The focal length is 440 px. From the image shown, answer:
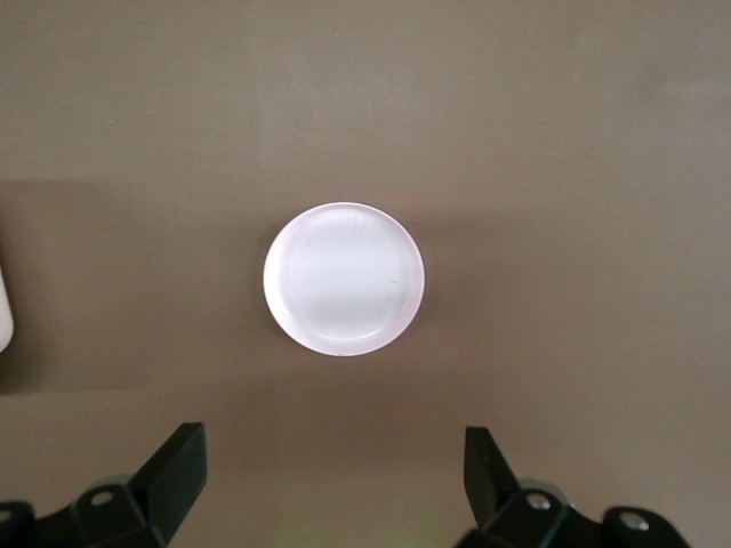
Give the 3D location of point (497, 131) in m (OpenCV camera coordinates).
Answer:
(0.145, -0.162, 0.496)

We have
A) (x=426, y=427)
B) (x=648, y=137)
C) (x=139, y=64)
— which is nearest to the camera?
(x=139, y=64)

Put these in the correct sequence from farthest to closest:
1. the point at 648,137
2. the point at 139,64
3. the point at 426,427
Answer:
the point at 426,427, the point at 648,137, the point at 139,64

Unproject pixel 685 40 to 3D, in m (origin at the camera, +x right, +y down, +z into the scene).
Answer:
(0.347, -0.258, 0.479)

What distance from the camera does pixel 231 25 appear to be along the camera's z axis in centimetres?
45.6

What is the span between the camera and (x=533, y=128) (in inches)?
19.57

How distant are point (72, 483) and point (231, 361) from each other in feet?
0.932

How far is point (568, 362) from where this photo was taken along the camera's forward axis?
0.575m

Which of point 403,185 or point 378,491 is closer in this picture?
point 403,185

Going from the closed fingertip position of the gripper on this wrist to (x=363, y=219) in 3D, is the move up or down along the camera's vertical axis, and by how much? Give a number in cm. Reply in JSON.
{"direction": "up", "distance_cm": 12.5}

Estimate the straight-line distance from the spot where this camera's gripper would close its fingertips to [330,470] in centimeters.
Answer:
48.4

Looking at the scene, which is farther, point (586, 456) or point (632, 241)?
point (586, 456)

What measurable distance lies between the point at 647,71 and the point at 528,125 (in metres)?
0.142

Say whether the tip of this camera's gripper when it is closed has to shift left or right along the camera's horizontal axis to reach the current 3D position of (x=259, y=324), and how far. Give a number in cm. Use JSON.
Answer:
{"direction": "left", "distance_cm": 12.2}

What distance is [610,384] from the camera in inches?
23.09

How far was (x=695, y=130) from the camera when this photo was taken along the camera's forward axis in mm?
505

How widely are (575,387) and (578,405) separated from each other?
0.095 feet

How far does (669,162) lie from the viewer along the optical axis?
0.514 metres

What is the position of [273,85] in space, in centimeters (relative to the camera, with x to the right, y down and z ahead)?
(-10.2, -20.5, 47.3)

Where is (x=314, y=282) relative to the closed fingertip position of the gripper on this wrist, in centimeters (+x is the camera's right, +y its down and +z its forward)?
(-5.3, -5.2, 36.5)

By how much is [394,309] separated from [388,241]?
8.5 centimetres

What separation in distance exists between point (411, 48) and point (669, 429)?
23.89 inches

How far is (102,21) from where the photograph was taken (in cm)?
44.9

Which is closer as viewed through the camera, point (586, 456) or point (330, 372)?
point (330, 372)

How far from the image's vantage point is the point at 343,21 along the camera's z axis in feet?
1.508

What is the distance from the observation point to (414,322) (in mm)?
550

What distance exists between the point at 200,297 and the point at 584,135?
0.486 m
